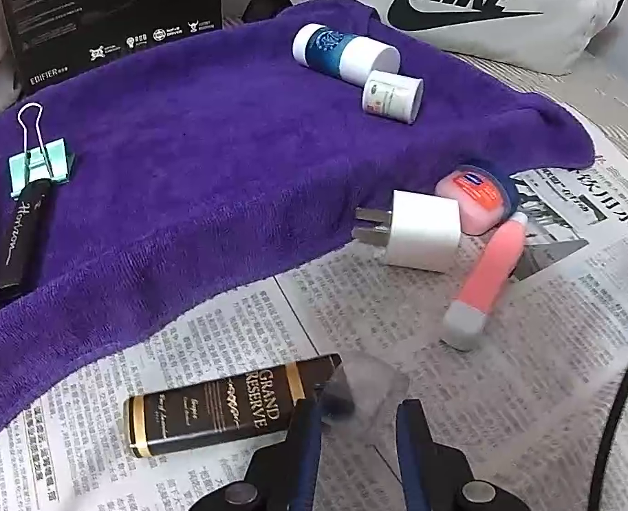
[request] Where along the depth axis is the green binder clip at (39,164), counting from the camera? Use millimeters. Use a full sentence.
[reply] The green binder clip at (39,164) is at a depth of 214 mm.
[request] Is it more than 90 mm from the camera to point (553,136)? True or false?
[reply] True
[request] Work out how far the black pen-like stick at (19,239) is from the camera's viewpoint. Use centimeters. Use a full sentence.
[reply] The black pen-like stick at (19,239) lies at roughly 17.7 cm from the camera.
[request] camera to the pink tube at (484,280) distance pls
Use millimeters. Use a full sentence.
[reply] Measured from the camera, the pink tube at (484,280) is 162 mm away.
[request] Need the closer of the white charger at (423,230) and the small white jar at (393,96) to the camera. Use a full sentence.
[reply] Weighing the white charger at (423,230) against the small white jar at (393,96) for camera distance, the nearer is the white charger.
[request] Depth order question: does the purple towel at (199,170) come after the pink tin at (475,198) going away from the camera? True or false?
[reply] True
